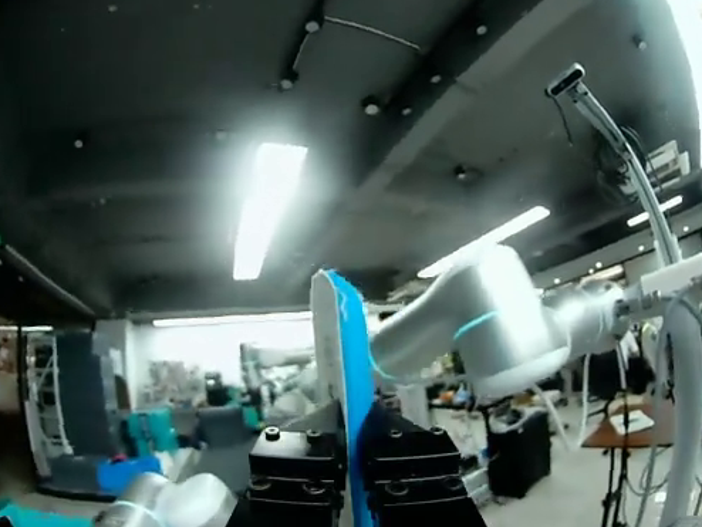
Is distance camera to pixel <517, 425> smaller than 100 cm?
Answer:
No.
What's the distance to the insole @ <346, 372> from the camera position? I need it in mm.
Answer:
Maybe 101 mm.
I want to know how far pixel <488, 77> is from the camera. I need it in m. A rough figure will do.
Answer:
Around 1.58 m.
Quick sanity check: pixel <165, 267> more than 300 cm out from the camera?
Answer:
Yes.
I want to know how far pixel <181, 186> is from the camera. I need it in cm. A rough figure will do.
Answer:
Around 270 cm.
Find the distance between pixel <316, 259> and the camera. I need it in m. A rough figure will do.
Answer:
4.54 m or so.
